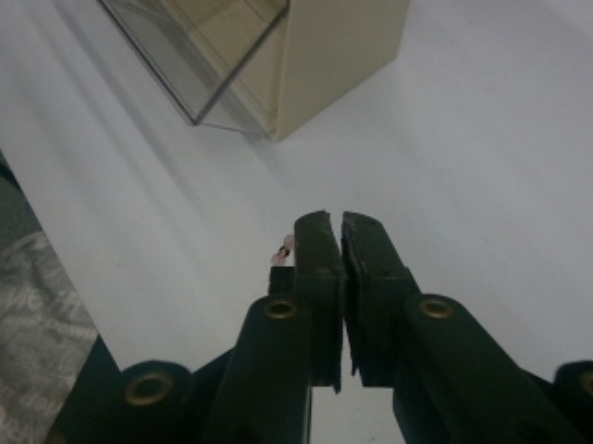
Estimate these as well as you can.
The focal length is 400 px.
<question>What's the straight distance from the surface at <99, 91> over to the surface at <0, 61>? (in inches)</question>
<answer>Best guess: 4.2 in.</answer>
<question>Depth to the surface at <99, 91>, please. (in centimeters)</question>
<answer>Roughly 34.8 cm.</answer>
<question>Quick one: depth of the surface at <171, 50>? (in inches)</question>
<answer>Maybe 12.0 in.</answer>
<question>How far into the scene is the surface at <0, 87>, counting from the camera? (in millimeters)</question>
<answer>Approximately 360 mm.</answer>
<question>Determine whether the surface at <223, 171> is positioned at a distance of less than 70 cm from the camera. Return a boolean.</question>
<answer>True</answer>
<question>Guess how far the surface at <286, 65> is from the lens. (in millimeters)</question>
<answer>Estimated at 241 mm.</answer>
